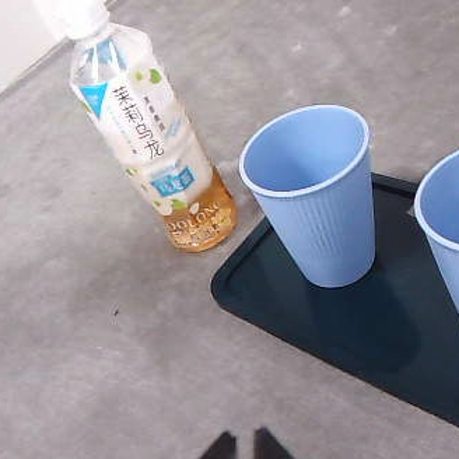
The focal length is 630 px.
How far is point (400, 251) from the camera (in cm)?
45.8
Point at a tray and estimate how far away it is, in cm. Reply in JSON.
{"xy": [388, 329], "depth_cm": 42.0}
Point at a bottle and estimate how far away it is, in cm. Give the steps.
Location: (116, 79)
Edge pixels: (105, 139), (178, 101)
Size in pixels = √((178 − 105)² + (139 − 101)²) = 82 px
Physical size ≈ 5.8 cm
Distance = focal length × physical size ÷ size in pixels = 630 × 5.8 ÷ 82 = 44.6 cm
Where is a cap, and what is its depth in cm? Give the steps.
Location: (83, 14)
Edge pixels: (65, 25), (100, 1)
Size in pixels = √((100 − 65)² + (25 − 1)²) = 42 px
Physical size ≈ 2.6 cm
Distance = focal length × physical size ÷ size in pixels = 630 × 2.6 ÷ 42 = 39.0 cm
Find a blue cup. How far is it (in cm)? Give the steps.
Location: (307, 161)
Edge pixels: (301, 107), (312, 283)
Size in pixels = √((312 − 301)² + (283 − 107)²) = 176 px
Physical size ≈ 12.3 cm
Distance = focal length × physical size ÷ size in pixels = 630 × 12.3 ÷ 176 = 44.0 cm
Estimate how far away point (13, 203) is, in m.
0.687
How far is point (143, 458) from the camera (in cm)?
43.1
